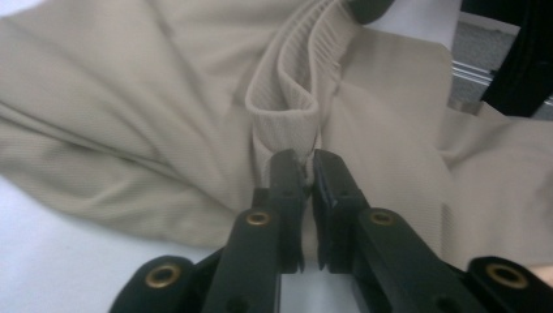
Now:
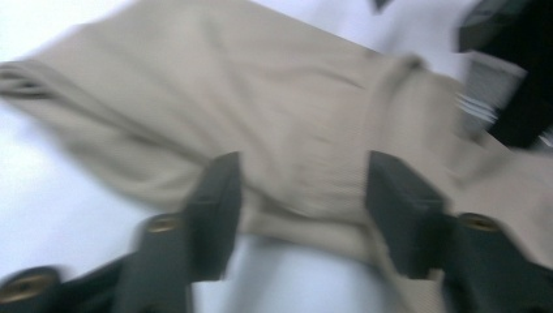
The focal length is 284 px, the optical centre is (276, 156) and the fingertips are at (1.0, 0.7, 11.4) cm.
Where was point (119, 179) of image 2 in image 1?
[60, 198]
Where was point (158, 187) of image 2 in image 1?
[104, 202]
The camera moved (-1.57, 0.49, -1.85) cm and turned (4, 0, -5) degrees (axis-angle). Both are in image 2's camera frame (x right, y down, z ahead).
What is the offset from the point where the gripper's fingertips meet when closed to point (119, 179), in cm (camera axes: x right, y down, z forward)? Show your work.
Same point in image 1: (60, 198)
Lens distortion: small
Corrected for the turn = (60, 198) rotated by (-4, 0, 5) degrees = (54, 199)
Parallax in x = 54 − 119 = -65 px
Pixels from centre = 54 − 276 = -222 px
Depth = (focal length × move right − pixels from centre × move ahead) / parallax = (284 × (-1.57) − (-222) × (-1.85)) / (-65) = (-445.88 − 410.7) / (-65) = -856.58 / (-65) = 13.2 cm
Right of the camera = (x − centre x) × depth / focal length = (119 − 276) × 13.2 / 284 = -7.3 cm
Down from the camera = (y − centre y) × depth / focal length = (179 − 156) × 13.2 / 284 = 1.1 cm
From the fingertips = (right, down, depth) − fingertips = (-7.3, 1.1, 13.2) − (1.0, 0.7, 11.4) = (-8.3, 0.4, 1.8) cm
Would the fingertips close on that exact spot? no
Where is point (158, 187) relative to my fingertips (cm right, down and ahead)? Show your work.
Same point in image 1: (104, 202)
Lens distortion: small
Corrected for the turn = (104, 202) rotated by (-4, 0, 5) degrees = (98, 207)
Parallax in x = 98 − 158 = -60 px
Pixels from centre = 98 − 276 = -178 px
Depth = (focal length × move right − pixels from centre × move ahead) / parallax = (284 × (-1.57) − (-178) × (-1.85)) / (-60) = (-445.88 − 329.3) / (-60) = -775.18 / (-60) = 12.9 cm
Right of the camera = (x − centre x) × depth / focal length = (158 − 276) × 12.9 / 284 = -5.4 cm
Down from the camera = (y − centre y) × depth / focal length = (187 − 156) × 12.9 / 284 = 1.4 cm
From the fingertips = (right, down, depth) − fingertips = (-5.4, 1.4, 12.9) − (1.0, 0.7, 11.4) = (-6.4, 0.7, 1.5) cm
Would the fingertips close on that exact spot? no
